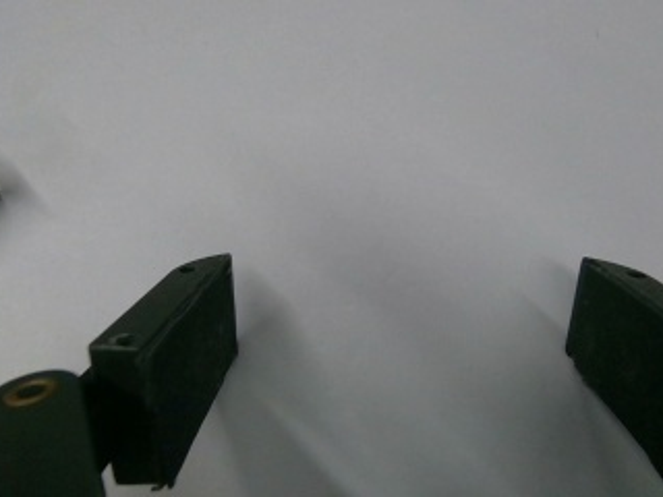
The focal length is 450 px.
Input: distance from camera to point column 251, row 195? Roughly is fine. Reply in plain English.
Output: Point column 251, row 195 lies at roughly 12 cm from the camera.
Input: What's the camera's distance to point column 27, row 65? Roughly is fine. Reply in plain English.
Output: The range from the camera to point column 27, row 65 is 16 cm.
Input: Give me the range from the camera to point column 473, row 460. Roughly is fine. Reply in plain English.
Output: Looking through the camera, point column 473, row 460 is about 9 cm away.
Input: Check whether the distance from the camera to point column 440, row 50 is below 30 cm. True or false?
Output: true
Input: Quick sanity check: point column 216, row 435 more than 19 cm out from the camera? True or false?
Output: false
